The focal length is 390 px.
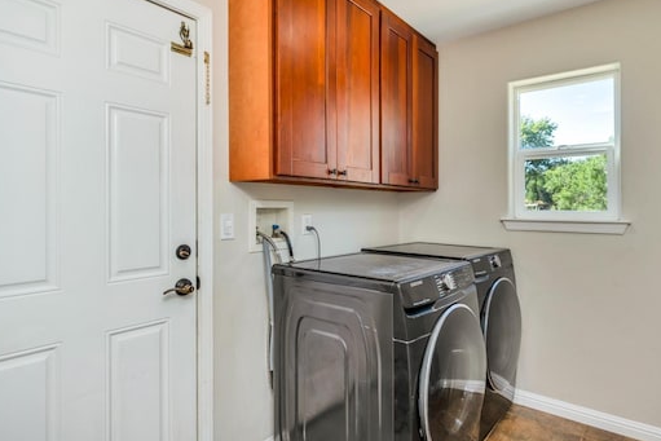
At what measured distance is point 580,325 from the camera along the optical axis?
2.21 meters

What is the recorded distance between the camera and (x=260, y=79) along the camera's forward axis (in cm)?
162

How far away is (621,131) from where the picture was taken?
2.02m

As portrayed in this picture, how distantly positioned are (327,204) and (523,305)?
138cm

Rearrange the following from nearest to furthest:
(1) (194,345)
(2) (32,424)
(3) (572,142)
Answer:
(2) (32,424), (1) (194,345), (3) (572,142)

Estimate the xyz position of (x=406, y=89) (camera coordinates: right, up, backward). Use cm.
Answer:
(49, 83, -241)

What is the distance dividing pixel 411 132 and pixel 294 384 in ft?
5.31

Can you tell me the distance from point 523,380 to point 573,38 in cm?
211

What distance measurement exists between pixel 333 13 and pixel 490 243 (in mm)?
1708

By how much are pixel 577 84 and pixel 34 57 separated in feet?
8.57

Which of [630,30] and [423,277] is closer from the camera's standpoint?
[423,277]

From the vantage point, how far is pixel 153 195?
5.05ft

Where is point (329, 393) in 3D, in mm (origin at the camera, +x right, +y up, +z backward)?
(-1, -689, -1597)

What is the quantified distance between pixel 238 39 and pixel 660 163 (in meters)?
2.20

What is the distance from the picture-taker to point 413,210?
9.61ft

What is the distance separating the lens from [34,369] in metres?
1.30

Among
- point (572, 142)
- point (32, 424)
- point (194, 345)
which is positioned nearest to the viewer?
point (32, 424)

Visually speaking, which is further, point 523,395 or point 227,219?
point 523,395

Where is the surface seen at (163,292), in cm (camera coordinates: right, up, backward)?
(-65, -28, -159)

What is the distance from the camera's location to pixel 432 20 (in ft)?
7.66

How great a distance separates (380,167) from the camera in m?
2.21

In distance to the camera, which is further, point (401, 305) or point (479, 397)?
point (479, 397)

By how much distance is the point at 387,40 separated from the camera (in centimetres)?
222
